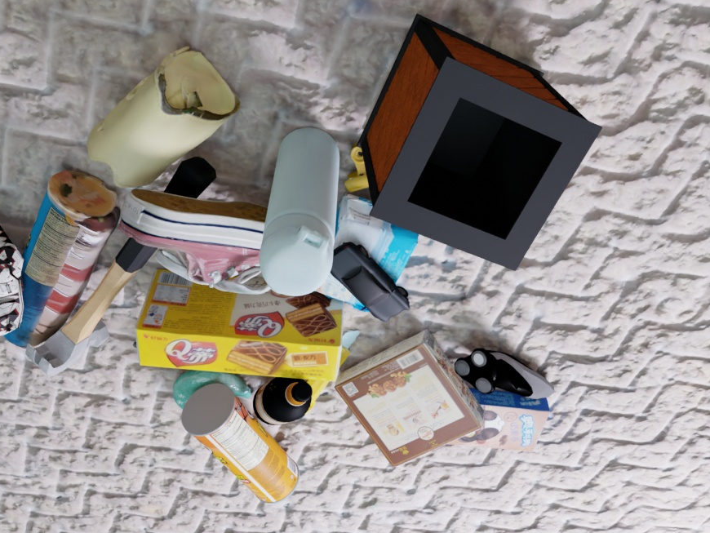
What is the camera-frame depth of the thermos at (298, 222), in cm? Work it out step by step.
Edges: (309, 127), (292, 296)
Physical span parallel to the image plane ≈ 16.3 cm
Span in pixels = √((309 - 292)² + (296 - 127)²) = 170 px
Focal length ≈ 750 px
Distance = focal length × physical span / span in pixels = 750 × 16.3 / 170 = 71.9 cm
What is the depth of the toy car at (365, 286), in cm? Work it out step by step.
Edges: (335, 248), (400, 313)
Physical span parallel to the image plane ≈ 9.9 cm
Span in pixels = √((400 - 335)² + (313 - 248)²) = 92 px
Distance = focal length × physical span / span in pixels = 750 × 9.9 / 92 = 80.7 cm
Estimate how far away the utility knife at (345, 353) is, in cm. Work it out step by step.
Edges: (359, 333), (311, 397)
Physical span parallel to the image plane ≈ 10.9 cm
Span in pixels = √((359 - 311)² + (397 - 333)²) = 80 px
Distance = focal length × physical span / span in pixels = 750 × 10.9 / 80 = 102.2 cm
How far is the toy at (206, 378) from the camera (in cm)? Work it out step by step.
Edges: (172, 395), (249, 387)
Physical span parallel to the image plane ≈ 10.5 cm
Span in pixels = √((249 - 172)² + (395 - 387)²) = 77 px
Distance = focal length × physical span / span in pixels = 750 × 10.5 / 77 = 102.3 cm
